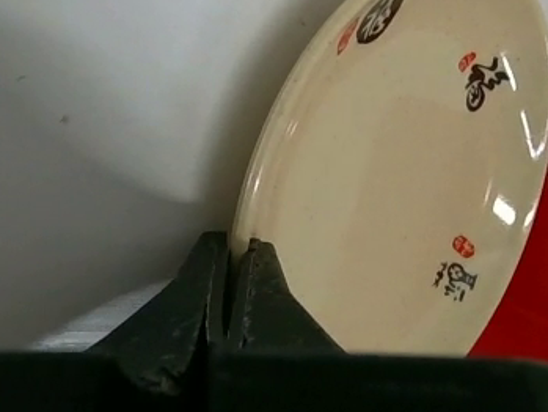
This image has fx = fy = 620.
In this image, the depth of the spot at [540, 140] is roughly twenty-three centimetres.
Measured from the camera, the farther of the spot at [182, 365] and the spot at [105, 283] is the spot at [105, 283].
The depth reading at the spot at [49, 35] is eleven centimetres.
